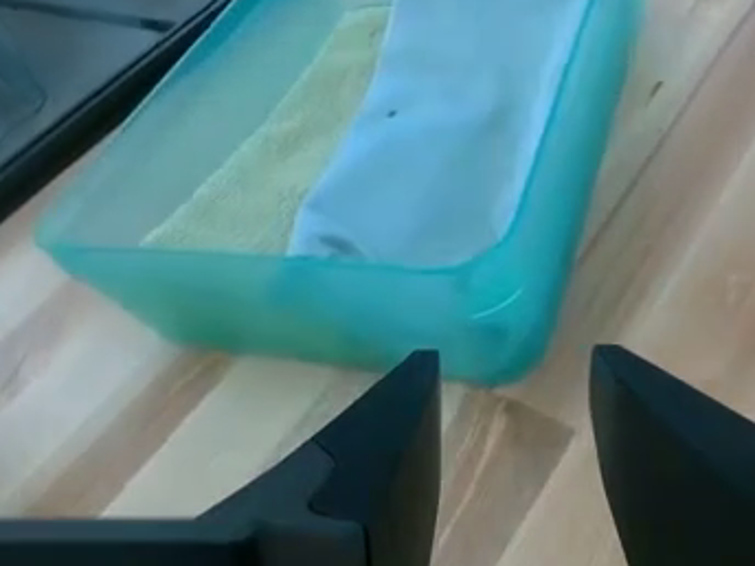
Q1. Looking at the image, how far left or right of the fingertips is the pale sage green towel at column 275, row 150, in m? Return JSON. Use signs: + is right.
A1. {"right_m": -0.083}

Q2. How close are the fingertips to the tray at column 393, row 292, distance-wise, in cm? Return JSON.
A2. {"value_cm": 9.3}

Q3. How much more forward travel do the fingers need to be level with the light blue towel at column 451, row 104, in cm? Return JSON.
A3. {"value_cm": 18.5}

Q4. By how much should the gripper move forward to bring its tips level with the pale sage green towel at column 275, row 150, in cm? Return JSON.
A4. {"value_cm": 20.2}

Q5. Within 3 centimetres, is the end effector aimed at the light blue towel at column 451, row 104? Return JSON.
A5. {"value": true}

